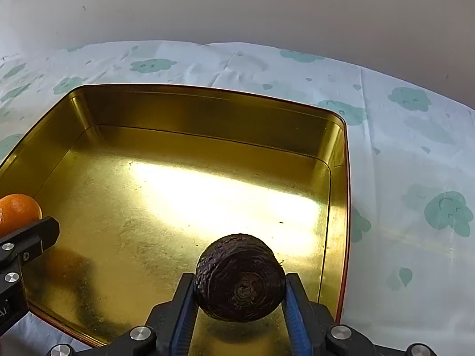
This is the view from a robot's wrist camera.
[request] How wide is the dark wrinkled fruit at [240, 281], so I know how far to open the claw? Tell me briefly.
[reply] I'd say 1.4 in.
[request] I need to know which is nearer the camera, the dark wrinkled fruit at [240, 281] or the gold tin tray at [143, 175]. Tell me briefly.
[reply] The dark wrinkled fruit, it seems.
